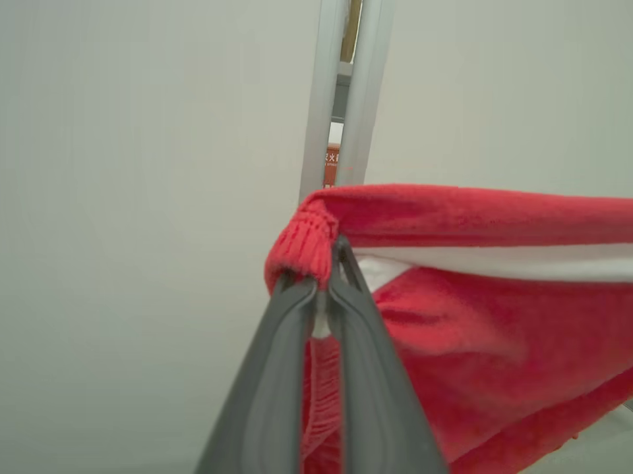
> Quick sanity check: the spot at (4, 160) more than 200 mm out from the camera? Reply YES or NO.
YES
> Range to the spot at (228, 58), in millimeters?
roughly 353 mm
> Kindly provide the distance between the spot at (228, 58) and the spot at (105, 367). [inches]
roughly 17.4 in
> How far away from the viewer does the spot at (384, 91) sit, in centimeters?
roughly 40.0 cm
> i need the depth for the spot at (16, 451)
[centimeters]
roughly 45.6 cm
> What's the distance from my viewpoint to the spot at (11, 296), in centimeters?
roughly 38.3 cm
